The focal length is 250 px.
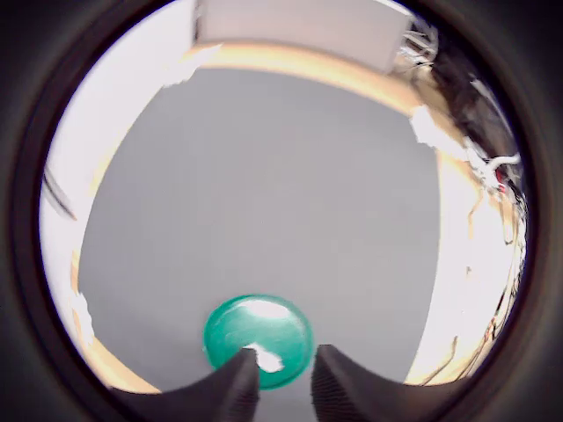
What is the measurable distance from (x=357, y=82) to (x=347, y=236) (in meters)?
0.222

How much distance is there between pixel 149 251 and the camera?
187 mm

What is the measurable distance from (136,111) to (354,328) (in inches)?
14.30

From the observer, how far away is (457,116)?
25.5 cm

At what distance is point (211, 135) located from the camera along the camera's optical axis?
228mm

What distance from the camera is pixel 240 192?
0.210 m

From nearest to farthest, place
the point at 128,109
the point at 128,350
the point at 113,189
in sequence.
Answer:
the point at 128,350 < the point at 113,189 < the point at 128,109

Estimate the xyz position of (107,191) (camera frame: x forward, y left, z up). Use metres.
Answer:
(0.202, 0.201, 0.031)

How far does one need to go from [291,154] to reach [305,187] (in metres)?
0.036

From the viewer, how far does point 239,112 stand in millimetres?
239

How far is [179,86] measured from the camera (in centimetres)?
25.7

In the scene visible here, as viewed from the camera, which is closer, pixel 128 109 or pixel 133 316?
pixel 133 316

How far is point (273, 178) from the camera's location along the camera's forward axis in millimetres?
216

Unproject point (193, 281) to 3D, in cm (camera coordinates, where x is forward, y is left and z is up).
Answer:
(18.3, 7.2, -5.1)

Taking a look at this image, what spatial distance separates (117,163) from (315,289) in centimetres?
25.4

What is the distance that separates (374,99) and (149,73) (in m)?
0.333

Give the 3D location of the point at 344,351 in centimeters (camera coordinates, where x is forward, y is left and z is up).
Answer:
(17.0, -5.0, -11.1)

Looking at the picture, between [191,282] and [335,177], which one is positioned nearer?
[191,282]

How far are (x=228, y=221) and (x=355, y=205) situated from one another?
110 millimetres

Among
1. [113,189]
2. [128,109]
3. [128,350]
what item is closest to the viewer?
[128,350]

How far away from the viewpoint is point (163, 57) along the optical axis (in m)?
0.241

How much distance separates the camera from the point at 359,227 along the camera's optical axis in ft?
0.679

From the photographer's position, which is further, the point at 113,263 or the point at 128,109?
the point at 128,109
